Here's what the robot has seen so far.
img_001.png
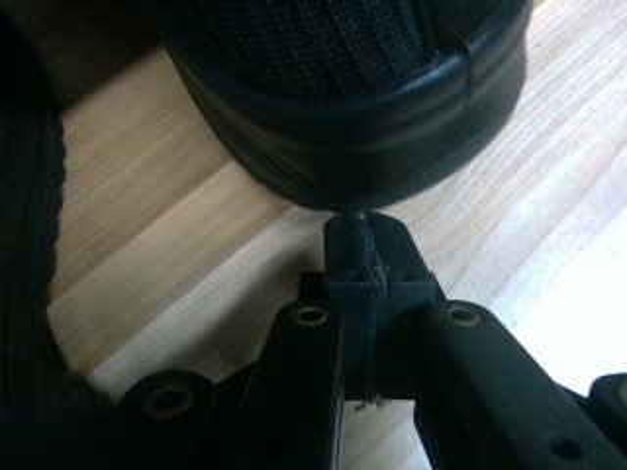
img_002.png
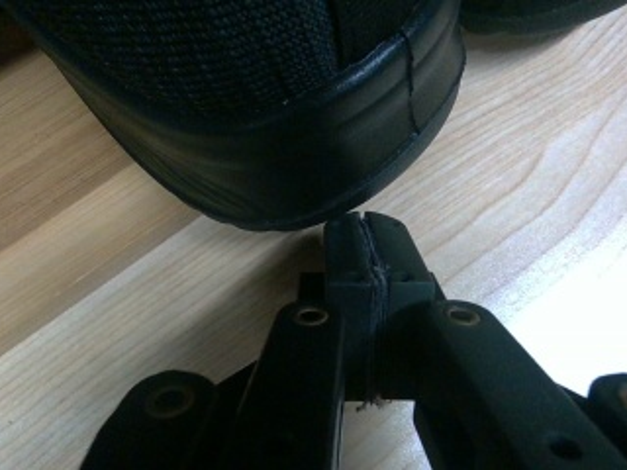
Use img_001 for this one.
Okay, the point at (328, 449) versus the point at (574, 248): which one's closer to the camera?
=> the point at (328, 449)
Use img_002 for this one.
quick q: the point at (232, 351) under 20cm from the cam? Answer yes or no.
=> yes
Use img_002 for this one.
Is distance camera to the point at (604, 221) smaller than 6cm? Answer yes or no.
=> no
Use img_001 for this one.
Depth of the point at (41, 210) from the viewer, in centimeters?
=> 13.3cm
